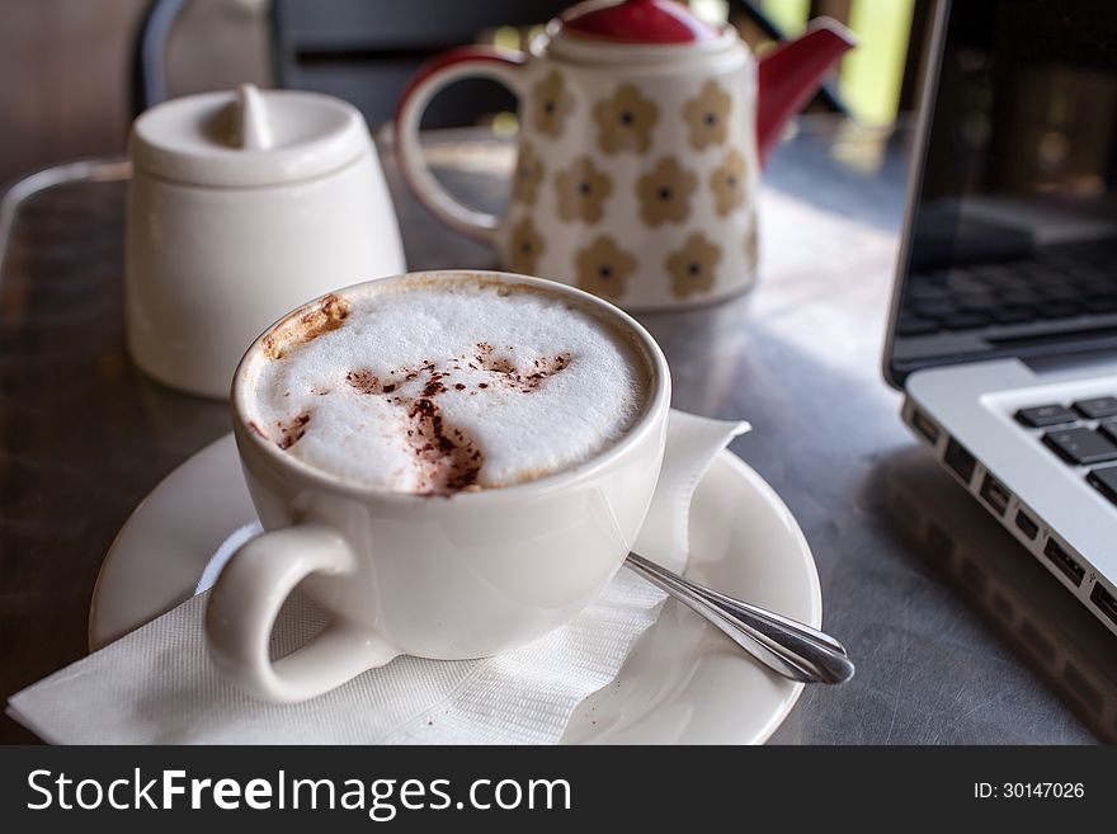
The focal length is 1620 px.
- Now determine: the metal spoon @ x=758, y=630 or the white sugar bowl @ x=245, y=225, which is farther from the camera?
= white sugar bowl
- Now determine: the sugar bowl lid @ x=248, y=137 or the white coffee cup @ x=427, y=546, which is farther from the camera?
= sugar bowl lid
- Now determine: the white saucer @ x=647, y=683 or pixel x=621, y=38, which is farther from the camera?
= pixel x=621, y=38
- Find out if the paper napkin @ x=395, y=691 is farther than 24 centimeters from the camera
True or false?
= True.
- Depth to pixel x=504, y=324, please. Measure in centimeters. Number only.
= 38.6
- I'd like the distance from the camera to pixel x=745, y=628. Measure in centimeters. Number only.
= 36.6
